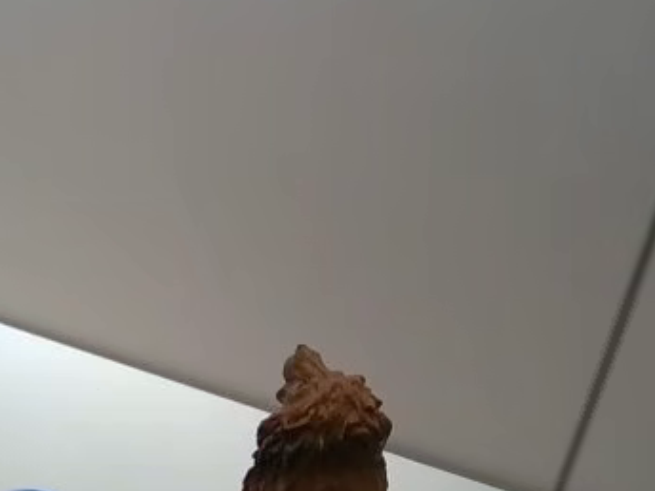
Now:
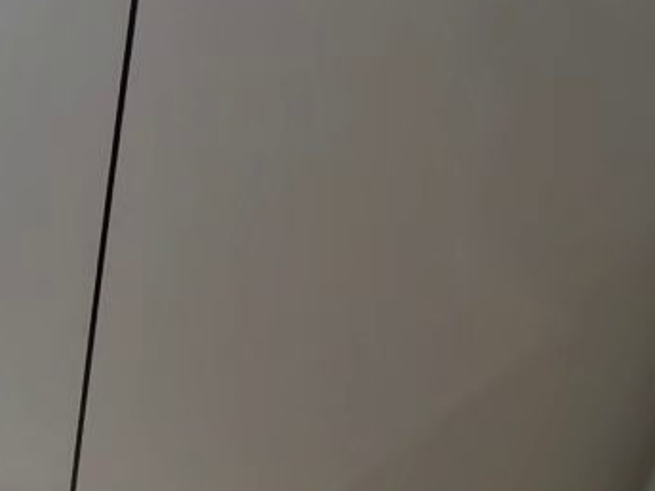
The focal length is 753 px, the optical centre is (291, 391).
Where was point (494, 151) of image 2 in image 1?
out of view
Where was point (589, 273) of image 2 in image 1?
out of view
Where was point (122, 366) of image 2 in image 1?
out of view
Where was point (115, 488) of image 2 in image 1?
[621, 475]
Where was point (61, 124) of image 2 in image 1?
[650, 25]
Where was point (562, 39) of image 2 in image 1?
out of view
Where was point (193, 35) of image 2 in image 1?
out of view
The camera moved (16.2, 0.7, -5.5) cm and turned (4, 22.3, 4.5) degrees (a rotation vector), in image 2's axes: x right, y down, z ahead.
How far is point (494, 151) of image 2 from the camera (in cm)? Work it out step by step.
In image 1: out of view, so can't triangulate
Depth ~ 48.8 cm
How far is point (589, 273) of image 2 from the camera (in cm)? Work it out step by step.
In image 1: out of view, so can't triangulate
Depth ~ 51.6 cm
